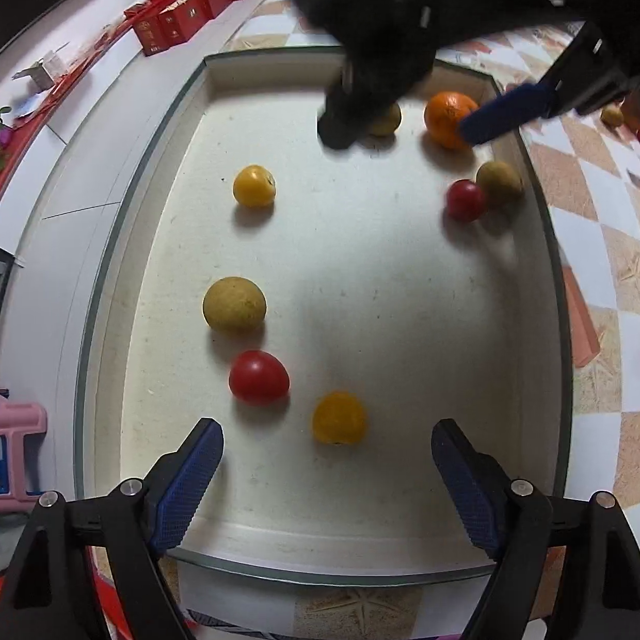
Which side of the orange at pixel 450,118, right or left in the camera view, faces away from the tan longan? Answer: right
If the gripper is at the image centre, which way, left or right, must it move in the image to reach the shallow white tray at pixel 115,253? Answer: left
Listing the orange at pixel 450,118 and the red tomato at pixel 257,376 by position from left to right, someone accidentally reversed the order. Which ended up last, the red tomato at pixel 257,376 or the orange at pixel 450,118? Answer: the red tomato
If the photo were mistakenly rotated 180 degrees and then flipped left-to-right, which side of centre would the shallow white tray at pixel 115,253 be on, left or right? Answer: left
